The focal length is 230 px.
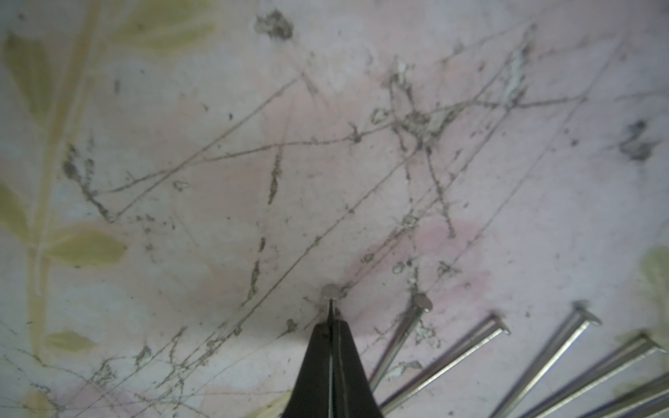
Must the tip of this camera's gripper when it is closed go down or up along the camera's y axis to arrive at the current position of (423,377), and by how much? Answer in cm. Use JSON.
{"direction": "down", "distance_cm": 2.2}

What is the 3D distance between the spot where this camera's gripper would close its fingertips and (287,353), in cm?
2.2

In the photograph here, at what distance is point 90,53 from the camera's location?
64 millimetres

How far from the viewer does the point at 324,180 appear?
0.076 m

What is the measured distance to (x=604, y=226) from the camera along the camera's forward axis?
8.0 cm

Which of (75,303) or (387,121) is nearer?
(387,121)

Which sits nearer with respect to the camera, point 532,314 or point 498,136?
point 498,136

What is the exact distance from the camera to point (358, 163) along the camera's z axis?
0.074 metres

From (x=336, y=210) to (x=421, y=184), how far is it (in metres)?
0.029

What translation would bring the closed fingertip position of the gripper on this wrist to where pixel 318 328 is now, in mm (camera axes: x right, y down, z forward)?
(-5, -7, -7)

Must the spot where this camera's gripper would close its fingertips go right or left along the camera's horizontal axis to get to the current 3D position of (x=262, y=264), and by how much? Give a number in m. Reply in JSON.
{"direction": "left", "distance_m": 0.026}

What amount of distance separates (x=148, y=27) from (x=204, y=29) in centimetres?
1.5

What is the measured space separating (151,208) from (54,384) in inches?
4.30

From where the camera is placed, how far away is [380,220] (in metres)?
0.080

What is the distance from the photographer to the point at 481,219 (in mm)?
80

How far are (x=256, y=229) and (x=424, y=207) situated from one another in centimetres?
5.8

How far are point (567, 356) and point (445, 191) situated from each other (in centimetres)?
9.4

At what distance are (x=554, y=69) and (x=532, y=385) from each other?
12.2 centimetres

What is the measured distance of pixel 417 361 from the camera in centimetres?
10.2

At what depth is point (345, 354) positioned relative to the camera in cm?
7.5

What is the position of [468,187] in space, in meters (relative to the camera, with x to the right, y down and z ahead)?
(0.044, -0.005, 0.076)

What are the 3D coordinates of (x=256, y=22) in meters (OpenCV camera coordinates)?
(-0.020, -0.045, 0.062)

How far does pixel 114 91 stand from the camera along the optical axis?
6.8 cm

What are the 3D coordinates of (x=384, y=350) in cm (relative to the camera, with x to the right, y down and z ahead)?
(2.3, 5.8, 10.0)

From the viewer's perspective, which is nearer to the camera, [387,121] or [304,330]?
[387,121]
